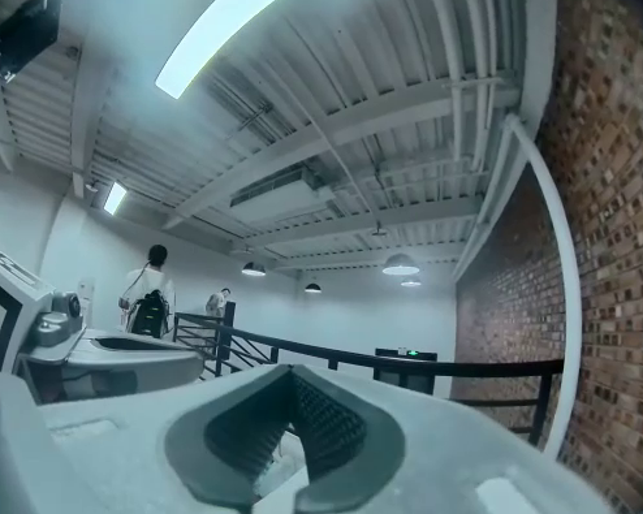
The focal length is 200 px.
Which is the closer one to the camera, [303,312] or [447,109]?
[447,109]

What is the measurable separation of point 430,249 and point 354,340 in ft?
12.951

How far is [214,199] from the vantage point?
8.431 feet

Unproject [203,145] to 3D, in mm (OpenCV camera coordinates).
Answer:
(-1395, -1397, 1957)

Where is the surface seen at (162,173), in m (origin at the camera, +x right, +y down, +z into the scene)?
(-2.433, -1.344, 2.339)

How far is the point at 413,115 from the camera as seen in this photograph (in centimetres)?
133.9

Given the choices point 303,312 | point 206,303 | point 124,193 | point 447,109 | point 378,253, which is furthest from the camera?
point 303,312

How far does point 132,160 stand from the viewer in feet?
6.353

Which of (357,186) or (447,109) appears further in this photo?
(357,186)

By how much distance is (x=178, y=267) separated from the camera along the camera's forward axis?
12.836 ft

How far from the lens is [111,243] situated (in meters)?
2.612

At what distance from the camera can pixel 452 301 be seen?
5705 mm

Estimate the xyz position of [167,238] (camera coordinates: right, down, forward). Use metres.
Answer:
(-3.539, -0.457, 3.708)

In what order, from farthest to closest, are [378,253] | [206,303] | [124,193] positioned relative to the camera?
[378,253] → [206,303] → [124,193]

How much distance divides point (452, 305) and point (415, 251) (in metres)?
2.461

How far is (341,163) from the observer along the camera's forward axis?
180.0 cm

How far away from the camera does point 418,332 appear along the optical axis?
234.21 inches

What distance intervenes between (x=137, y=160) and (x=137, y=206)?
167.6 cm

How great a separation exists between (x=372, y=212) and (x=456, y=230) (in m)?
2.517

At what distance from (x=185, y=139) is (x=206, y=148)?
28.1 cm

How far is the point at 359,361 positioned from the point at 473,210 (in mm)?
2861

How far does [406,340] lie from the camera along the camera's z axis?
6039 mm

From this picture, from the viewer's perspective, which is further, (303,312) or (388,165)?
(303,312)
